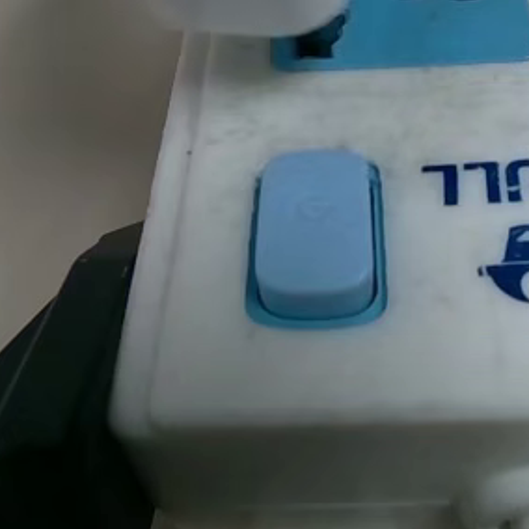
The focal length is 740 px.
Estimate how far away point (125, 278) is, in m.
0.077
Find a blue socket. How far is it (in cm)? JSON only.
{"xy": [451, 6], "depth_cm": 9.2}
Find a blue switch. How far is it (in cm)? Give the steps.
Location: (319, 235)
Opposite edges: (250, 238), (382, 238)
Size in pixels = 382 - 250 = 132 px
True size ~ 1.2 cm
Depth = focal length * true size / size in pixels = 740 * 1.2 / 132 = 6.7 cm
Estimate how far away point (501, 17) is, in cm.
9.0
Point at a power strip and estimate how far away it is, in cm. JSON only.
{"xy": [421, 231], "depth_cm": 6.9}
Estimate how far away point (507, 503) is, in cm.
6.5
